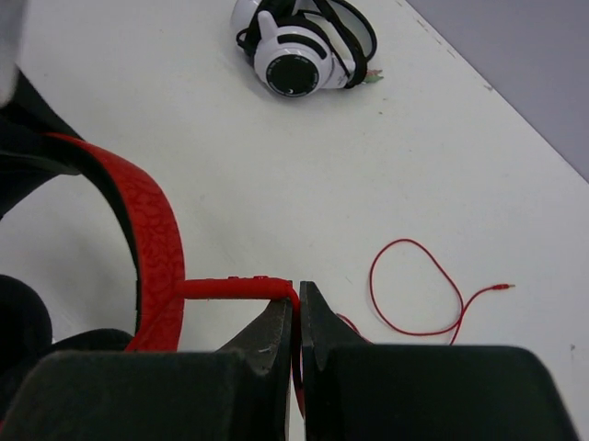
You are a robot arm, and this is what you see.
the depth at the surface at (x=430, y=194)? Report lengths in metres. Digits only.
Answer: 0.510
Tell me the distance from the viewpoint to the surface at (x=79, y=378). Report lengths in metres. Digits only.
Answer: 0.035
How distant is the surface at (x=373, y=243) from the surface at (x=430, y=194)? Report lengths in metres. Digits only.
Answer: 0.119
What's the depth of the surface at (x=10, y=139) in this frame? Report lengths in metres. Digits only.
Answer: 0.164
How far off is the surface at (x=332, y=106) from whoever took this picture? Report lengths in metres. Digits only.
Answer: 0.512
